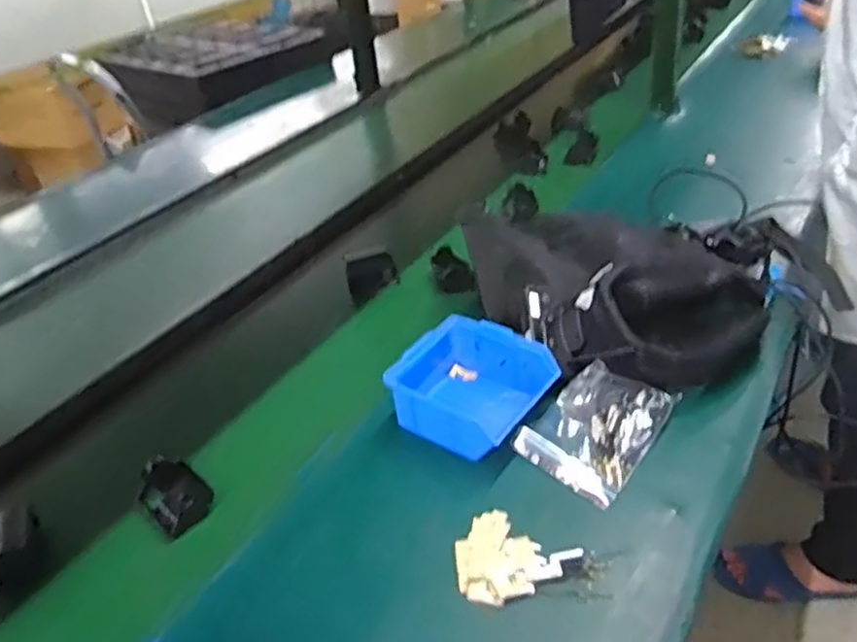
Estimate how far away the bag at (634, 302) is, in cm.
84.5
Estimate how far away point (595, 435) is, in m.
0.71
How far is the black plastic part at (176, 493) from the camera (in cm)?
68.1
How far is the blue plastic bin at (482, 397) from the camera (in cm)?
75.4
